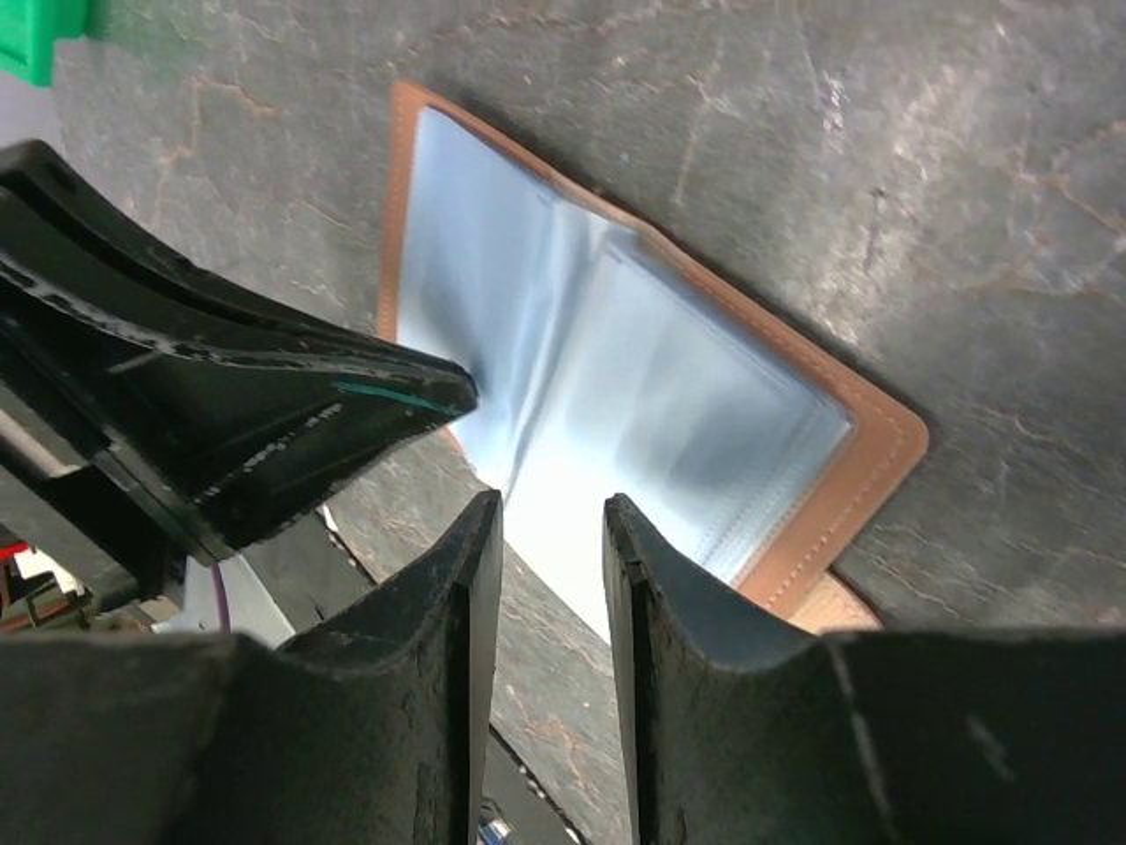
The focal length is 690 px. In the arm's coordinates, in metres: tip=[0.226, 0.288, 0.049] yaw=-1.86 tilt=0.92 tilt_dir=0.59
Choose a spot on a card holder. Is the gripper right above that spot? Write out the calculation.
Card holder: pixel (630, 377)
Spot straight below the gripper: (628, 470)
Gap right in the picture: about 0.000 m
Gap up in the picture: about 0.023 m
Picture right, in the arm's axes = (cos(yaw), sin(yaw)) = (cos(-1.86), sin(-1.86)) = (-0.285, -0.958)
Picture up, in the arm's axes = (-sin(yaw), cos(yaw)) = (0.958, -0.285)
Move = gap right * picture right + gap up * picture up = 0.000 * (-0.285, -0.958) + 0.023 * (0.958, -0.285) = (0.022, -0.007) m
Goal = tip + move = (0.226, 0.288) + (0.022, -0.007) = (0.248, 0.281) m
Distance to move = sqrt(0.022^2 + (-0.007)^2) = 0.023 m
Lined up (within 0.02 m)? 0.023 >= 0.02, so no
